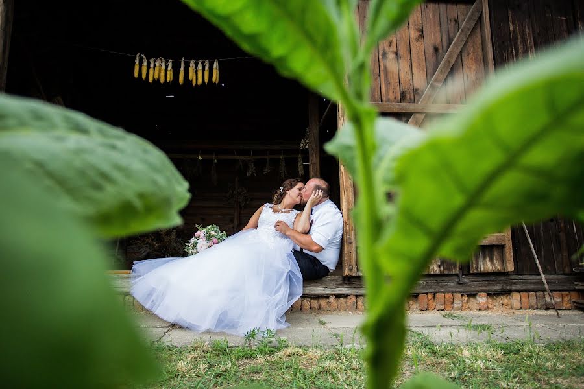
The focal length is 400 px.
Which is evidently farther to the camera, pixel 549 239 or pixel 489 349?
pixel 549 239

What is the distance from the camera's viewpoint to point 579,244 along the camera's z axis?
4750mm

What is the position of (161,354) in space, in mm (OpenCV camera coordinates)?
(-823, 1007, 2488)

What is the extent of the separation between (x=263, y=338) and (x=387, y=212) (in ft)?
9.34

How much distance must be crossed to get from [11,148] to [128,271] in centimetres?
602

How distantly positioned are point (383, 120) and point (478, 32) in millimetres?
5167

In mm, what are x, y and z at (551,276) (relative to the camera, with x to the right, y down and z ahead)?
(2942, 932, 4488)

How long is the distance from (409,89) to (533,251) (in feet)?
7.36

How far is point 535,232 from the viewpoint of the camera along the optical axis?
455 centimetres

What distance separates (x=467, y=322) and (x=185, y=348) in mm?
2601

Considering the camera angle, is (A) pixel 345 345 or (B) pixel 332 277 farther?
(B) pixel 332 277

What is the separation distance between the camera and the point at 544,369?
7.26ft

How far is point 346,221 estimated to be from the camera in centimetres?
454

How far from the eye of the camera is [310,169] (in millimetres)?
7609

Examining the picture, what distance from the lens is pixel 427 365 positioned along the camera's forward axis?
229cm

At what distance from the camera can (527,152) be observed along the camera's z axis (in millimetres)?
250

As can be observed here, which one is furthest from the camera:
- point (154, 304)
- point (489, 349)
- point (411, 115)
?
point (411, 115)

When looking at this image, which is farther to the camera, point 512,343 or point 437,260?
point 437,260

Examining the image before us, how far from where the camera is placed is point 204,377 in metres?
2.15

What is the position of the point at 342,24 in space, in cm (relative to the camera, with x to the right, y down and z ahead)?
(5, -16, 37)

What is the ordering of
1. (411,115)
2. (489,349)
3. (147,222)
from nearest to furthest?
(147,222) < (489,349) < (411,115)

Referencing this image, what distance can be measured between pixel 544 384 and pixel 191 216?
30.1ft

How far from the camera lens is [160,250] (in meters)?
8.79
